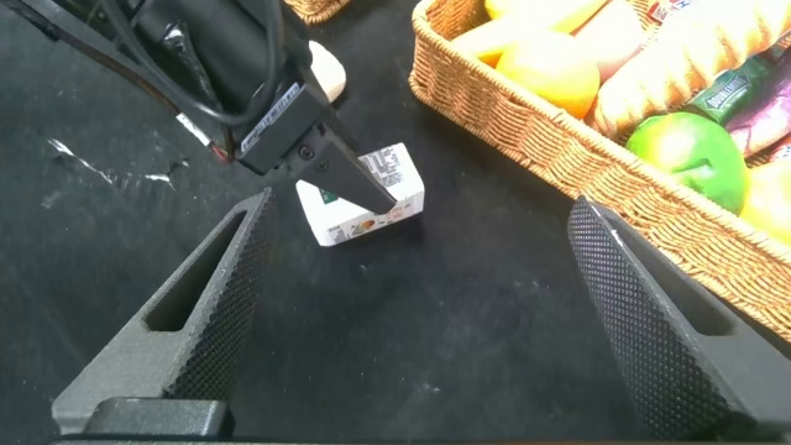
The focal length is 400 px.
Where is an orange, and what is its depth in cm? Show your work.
Location: (545, 62)
Edge pixels: (516, 43), (597, 90)
Size in the image = sqrt((597 - 516)^2 + (90 - 43)^2) = 94 px
Real size ≈ 6.6 cm
Depth = focal length * real size / size in the image = 400 * 6.6 / 94 = 28.1 cm
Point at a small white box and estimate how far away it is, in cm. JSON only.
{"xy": [341, 221], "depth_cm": 26.6}
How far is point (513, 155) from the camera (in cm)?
32.4
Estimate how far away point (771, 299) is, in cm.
25.7
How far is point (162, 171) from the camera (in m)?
0.318
